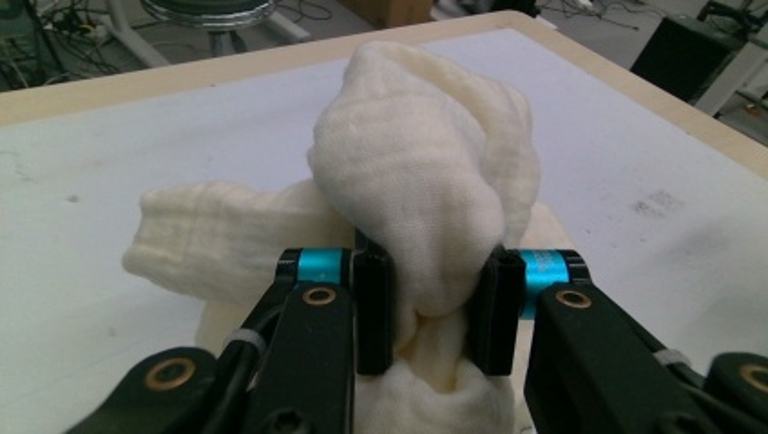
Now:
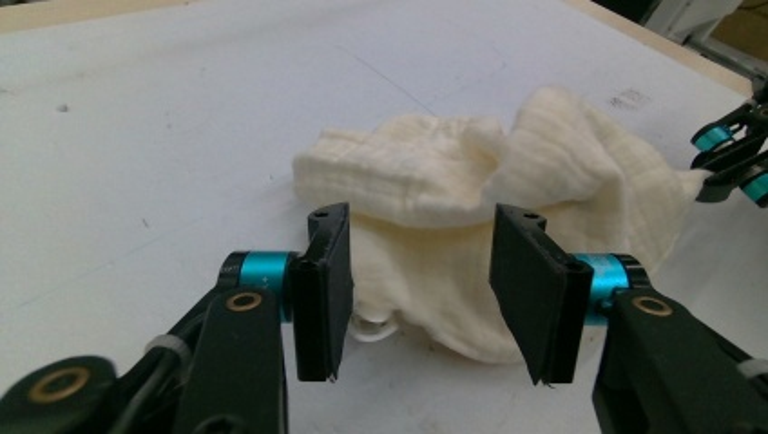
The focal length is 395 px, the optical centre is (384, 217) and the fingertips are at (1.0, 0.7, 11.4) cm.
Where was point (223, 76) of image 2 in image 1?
[227, 167]
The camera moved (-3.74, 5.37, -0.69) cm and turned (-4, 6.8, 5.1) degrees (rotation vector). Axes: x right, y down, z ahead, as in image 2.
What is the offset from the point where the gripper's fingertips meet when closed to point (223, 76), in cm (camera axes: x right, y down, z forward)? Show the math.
Match in image 1: (227, 167)
Lens distortion: small
Corrected for the turn = (227, 167) rotated by (4, -6.8, -5.1) degrees = (162, 152)
Disparity in y = 152 − 76 = 76 px
Pixels from centre = 152 − 217 = -65 px
Depth = (focal length × move down − pixels from centre × move ahead) ÷ disparity = (395 × 5.37 − (-65) × (-0.69)) ÷ 76 = (2121.15 − 44.85) ÷ 76 = 2076.3 ÷ 76 = 27.3 cm
Right of the camera = (x − centre x) × depth ÷ focal length = (223 − 384) × 27.3 ÷ 395 = -11.1 cm
Down from the camera = (y − centre y) × depth ÷ focal length = (76 − 217) × 27.3 ÷ 395 = -9.7 cm
From the fingertips = (right, down, depth) − fingertips = (-11.1, -9.7, 27.3) − (1.0, 0.7, 11.4) = (-12.1, -10.4, 15.9) cm
Between the fingers? no
